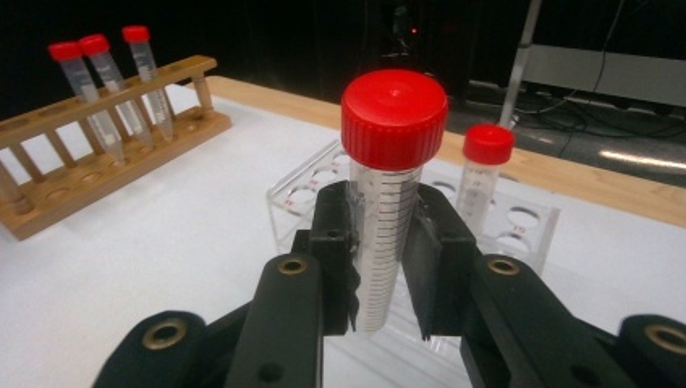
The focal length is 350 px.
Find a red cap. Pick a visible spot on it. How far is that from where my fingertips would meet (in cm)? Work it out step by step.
Where the fingertips would meet: at (370, 214), depth ~ 11.2 cm
Red cap: at (393, 102), depth ~ 5.5 cm
Forward = object depth - fingertip depth = 5.5 - 11.2 = -5.7 cm
Right of the fingertips ~ -0.1 cm
Down from the fingertips ~ -2.1 cm
Total distance = sqrt(forward**2 + right**2 + down**2) = sqrt((-5.7)**2 + (-0.1)**2 + (-2.1)**2) = 6.1 cm
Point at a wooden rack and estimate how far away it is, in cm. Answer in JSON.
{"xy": [39, 202], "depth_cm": 31.6}
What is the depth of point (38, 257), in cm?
28.3
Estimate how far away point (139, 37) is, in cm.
33.5
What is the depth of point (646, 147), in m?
1.453
